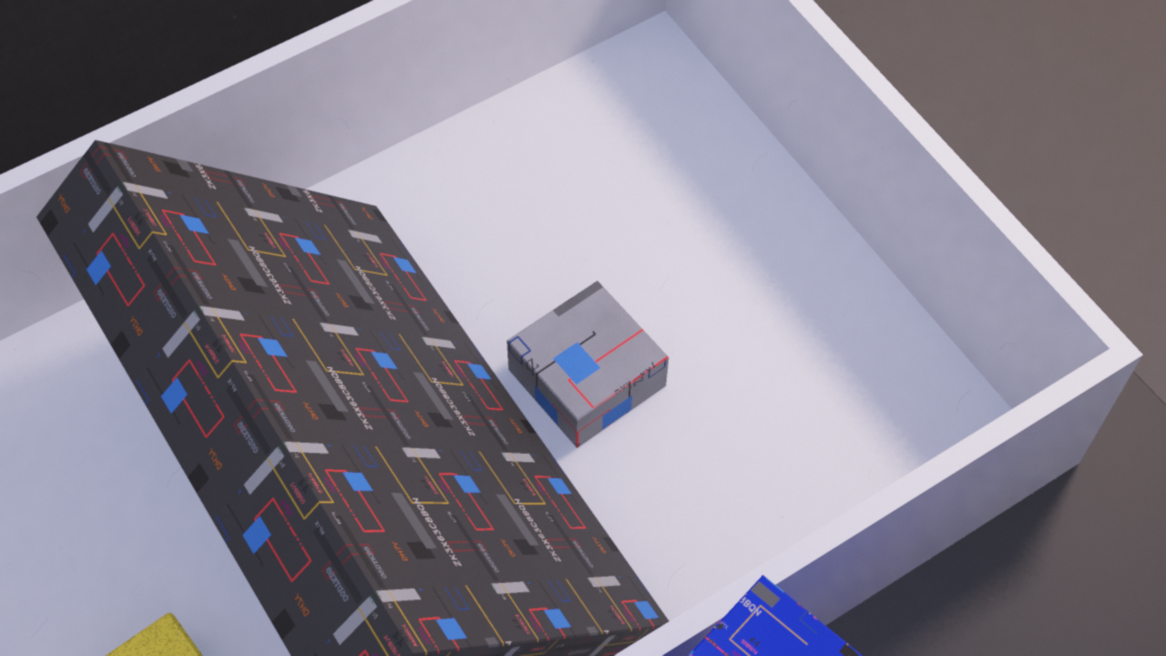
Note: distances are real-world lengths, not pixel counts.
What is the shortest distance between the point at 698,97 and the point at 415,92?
0.584ft

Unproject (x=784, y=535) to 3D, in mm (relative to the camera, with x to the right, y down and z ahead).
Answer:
(108, 111, 908)

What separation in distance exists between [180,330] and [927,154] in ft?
1.30

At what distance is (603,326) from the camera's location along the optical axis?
3.061 ft

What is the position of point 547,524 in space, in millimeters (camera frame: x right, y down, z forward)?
(-18, 96, 832)

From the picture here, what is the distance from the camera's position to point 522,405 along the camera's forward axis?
3.105 feet

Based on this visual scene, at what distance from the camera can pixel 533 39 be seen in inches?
40.79

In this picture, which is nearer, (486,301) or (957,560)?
(957,560)

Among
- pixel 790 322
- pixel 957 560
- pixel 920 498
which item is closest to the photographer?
pixel 920 498

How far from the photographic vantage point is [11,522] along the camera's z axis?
0.91m

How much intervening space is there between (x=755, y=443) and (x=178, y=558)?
1.038ft

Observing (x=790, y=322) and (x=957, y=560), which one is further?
(x=790, y=322)

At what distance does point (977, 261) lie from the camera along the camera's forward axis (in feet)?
2.96

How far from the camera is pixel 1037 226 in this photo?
2064mm

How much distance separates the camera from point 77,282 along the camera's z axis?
79.7cm

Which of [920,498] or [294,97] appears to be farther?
[294,97]

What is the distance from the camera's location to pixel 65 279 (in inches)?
37.65

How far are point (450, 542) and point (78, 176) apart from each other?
0.25 m

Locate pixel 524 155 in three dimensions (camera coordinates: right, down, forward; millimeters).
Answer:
(-36, -105, 1034)

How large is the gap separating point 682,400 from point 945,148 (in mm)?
198

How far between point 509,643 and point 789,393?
28.5 cm

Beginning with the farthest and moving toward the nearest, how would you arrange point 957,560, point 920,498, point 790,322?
point 790,322, point 957,560, point 920,498

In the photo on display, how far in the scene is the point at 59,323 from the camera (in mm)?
971
